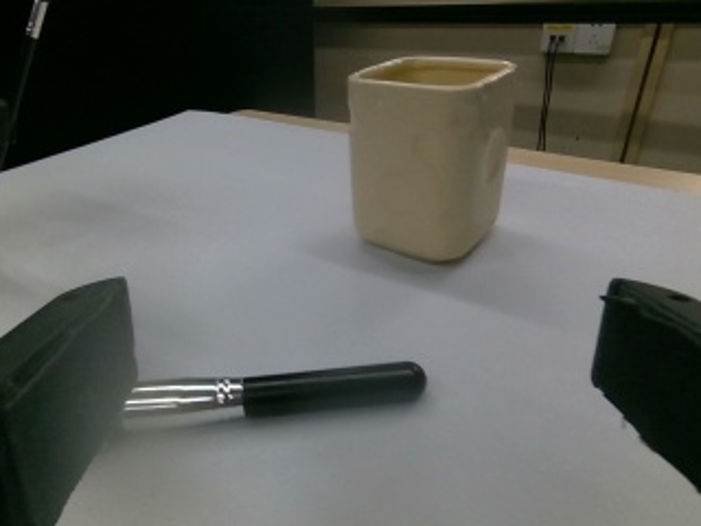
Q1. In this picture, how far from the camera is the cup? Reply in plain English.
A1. The distance from the camera to the cup is 245 mm.

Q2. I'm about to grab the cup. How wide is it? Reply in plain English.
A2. Width-wise, the cup comes in at 93 mm.

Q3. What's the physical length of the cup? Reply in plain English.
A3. Measured along its longest side, the cup is about 134 mm.

